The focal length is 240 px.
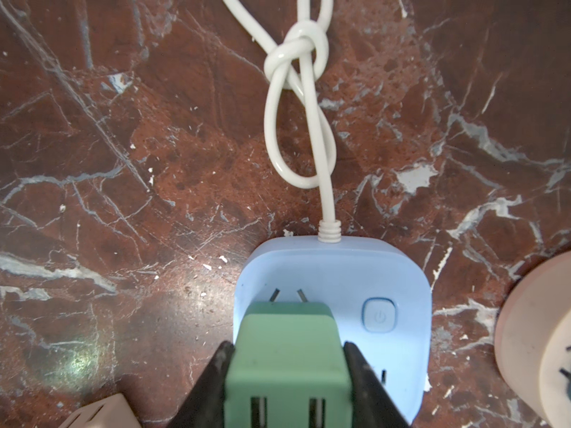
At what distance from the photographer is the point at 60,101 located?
0.451ft

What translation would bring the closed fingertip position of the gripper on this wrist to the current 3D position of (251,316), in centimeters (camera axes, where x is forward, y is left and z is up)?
(0.9, 1.3, 1.0)

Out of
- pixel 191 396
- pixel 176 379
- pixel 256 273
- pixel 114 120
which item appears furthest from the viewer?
pixel 176 379

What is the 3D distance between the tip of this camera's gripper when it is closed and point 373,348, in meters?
0.052

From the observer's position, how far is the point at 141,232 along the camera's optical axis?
0.147 metres

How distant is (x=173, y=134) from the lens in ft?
0.453

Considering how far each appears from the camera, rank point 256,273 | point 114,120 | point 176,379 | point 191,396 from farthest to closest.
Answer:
point 176,379 > point 114,120 > point 256,273 > point 191,396

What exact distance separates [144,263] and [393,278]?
143 mm

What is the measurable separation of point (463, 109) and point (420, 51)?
37 mm

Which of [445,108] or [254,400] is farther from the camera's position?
[445,108]

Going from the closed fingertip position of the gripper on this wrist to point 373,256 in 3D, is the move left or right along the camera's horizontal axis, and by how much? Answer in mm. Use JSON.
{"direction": "right", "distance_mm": 43}

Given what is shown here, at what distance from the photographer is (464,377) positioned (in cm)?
15.3

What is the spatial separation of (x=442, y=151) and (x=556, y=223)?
0.252ft

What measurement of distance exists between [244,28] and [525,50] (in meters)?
0.147

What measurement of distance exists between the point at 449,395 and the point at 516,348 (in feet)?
0.167

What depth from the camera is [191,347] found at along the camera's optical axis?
15.7 cm

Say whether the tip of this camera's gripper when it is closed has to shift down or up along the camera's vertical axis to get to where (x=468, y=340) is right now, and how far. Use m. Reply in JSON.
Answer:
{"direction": "down", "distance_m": 0.022}

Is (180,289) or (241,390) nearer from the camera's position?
(241,390)

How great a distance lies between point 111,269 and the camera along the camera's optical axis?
151 millimetres

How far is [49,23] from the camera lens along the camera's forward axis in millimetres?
132

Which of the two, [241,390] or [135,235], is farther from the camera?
[135,235]

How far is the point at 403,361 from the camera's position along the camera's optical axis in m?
0.119

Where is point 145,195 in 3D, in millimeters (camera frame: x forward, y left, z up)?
(144, 84, 10)

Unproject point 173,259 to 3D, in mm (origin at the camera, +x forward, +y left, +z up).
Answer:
(149, 69, -27)

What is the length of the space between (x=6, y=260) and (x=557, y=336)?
1.029 ft

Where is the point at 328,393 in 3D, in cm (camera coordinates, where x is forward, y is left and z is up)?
(7.3, -1.3, -5.1)

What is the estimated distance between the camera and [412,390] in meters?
0.121
